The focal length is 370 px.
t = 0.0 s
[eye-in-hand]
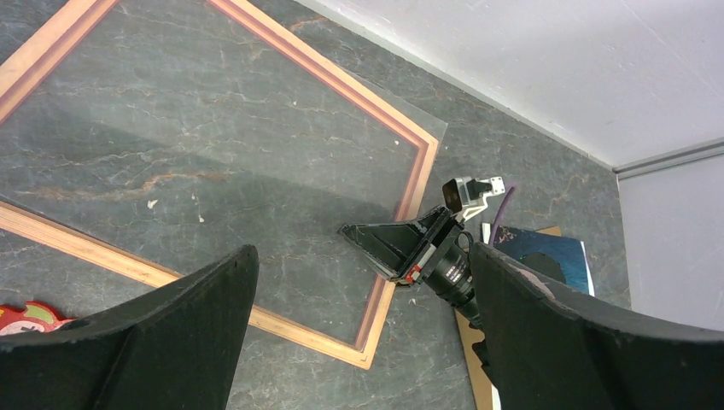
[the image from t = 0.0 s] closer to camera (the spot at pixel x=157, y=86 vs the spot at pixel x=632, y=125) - The spot at pixel x=157, y=86
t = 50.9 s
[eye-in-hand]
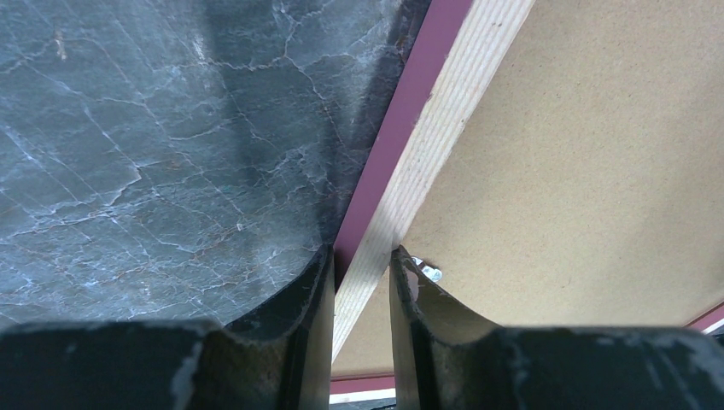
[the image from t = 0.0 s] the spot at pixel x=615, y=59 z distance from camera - 579 millimetres
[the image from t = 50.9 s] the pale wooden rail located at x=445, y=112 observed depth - 103 millimetres
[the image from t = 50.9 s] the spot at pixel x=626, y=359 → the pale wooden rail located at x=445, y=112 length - 81 millimetres
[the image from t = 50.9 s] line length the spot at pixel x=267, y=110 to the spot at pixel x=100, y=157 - 50 millimetres
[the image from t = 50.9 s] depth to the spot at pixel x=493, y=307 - 209 millimetres
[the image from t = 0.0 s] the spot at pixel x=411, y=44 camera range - 589 millimetres
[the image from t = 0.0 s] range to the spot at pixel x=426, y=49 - 598 millimetres
